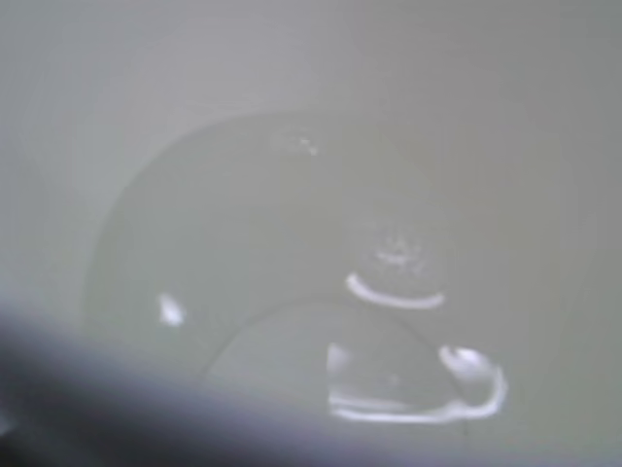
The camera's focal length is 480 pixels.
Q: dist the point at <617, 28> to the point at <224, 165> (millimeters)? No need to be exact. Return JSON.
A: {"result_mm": 222}
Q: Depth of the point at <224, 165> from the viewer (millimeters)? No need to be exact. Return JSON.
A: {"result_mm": 253}
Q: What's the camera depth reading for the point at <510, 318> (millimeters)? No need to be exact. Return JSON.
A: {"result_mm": 212}
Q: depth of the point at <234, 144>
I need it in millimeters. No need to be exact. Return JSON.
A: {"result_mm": 259}
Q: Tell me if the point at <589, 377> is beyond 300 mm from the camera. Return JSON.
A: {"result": false}
